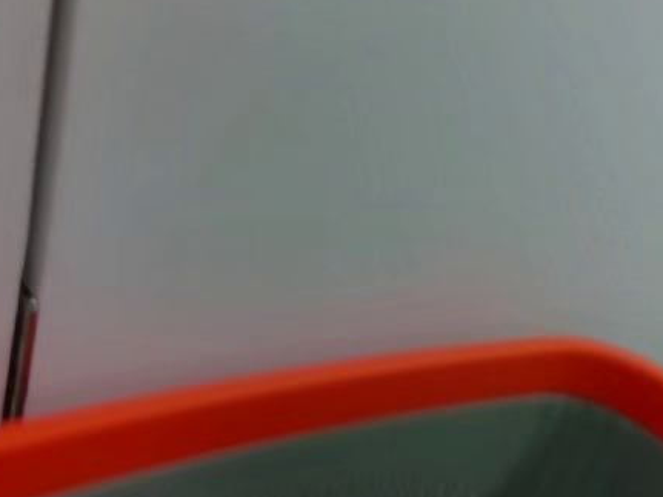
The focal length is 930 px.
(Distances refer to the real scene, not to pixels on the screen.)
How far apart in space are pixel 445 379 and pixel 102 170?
5.88 inches

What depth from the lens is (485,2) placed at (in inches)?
11.93

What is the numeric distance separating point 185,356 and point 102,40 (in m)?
0.11

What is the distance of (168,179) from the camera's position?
0.900ft

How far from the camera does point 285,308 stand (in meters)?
0.33

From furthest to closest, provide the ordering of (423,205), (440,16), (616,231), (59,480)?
(616,231), (423,205), (440,16), (59,480)

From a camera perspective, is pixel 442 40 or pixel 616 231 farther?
pixel 616 231

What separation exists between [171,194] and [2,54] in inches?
2.42

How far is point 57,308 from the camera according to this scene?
278mm

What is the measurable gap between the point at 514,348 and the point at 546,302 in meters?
0.06

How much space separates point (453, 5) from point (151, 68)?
10.1 centimetres

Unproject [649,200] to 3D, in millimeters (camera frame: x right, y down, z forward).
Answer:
(140, -21, 414)

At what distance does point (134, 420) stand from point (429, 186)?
0.441ft

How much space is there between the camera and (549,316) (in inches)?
16.45

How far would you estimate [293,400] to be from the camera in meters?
0.30

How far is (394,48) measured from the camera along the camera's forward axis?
0.29 metres

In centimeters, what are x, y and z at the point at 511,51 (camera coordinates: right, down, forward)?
(6.1, -6.7, 32.0)

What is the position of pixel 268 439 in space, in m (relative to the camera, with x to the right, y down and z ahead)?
(-0.020, 0.062, 0.303)

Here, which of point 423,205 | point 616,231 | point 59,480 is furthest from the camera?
point 616,231

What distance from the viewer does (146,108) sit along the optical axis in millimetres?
260

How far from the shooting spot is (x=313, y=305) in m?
0.33

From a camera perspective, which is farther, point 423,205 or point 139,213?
point 423,205

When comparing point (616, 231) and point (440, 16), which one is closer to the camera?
point (440, 16)
